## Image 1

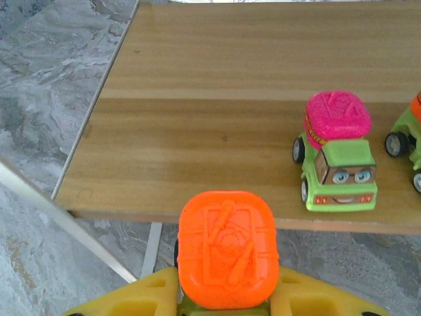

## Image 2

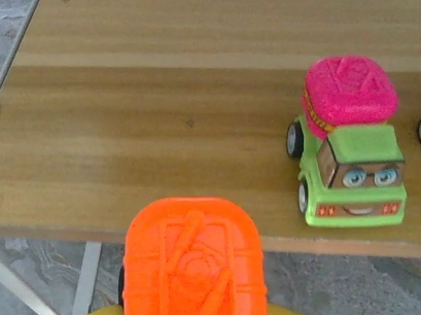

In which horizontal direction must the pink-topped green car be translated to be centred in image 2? Left
